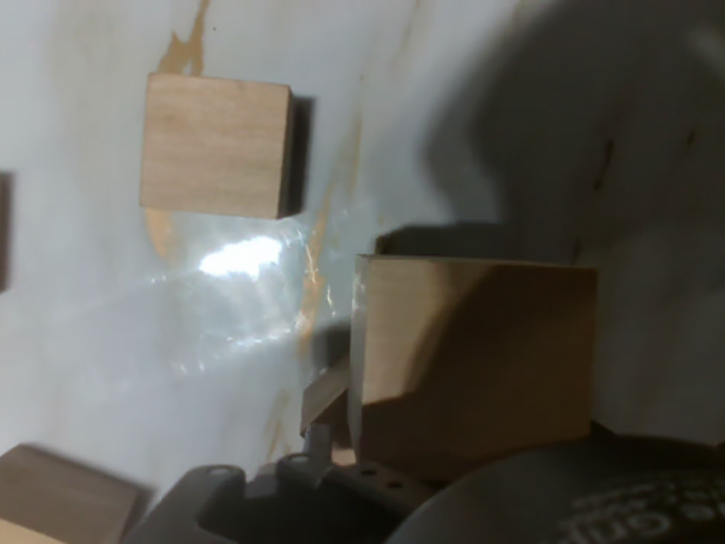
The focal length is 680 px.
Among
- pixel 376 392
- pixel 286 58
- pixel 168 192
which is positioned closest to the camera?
pixel 376 392

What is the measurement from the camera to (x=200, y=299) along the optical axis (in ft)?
0.965

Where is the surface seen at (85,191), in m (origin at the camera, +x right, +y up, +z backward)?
(-0.119, 0.035, -0.289)

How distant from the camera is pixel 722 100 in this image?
296mm

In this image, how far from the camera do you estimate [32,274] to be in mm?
291

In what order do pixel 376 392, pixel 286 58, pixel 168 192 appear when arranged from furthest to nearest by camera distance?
1. pixel 286 58
2. pixel 168 192
3. pixel 376 392

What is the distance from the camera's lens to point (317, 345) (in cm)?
29.7

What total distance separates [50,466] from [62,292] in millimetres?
75

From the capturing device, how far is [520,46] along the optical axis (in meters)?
0.291

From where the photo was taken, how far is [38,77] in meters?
0.284

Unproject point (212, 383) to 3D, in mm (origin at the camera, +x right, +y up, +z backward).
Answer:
(-66, -49, -297)

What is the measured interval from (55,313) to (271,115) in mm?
135

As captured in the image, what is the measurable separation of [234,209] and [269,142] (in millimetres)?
27

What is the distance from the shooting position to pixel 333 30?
28.8 centimetres

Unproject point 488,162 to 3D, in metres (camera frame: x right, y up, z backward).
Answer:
(0.054, 0.047, -0.294)

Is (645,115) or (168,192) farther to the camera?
(645,115)

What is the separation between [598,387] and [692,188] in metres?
0.093

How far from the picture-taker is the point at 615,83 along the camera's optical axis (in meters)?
0.294

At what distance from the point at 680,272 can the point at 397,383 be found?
7.09 inches

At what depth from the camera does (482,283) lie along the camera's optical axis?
0.175m

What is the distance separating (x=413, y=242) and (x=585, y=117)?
8.9 cm

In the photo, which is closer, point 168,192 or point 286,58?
point 168,192

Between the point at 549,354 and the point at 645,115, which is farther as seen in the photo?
the point at 645,115
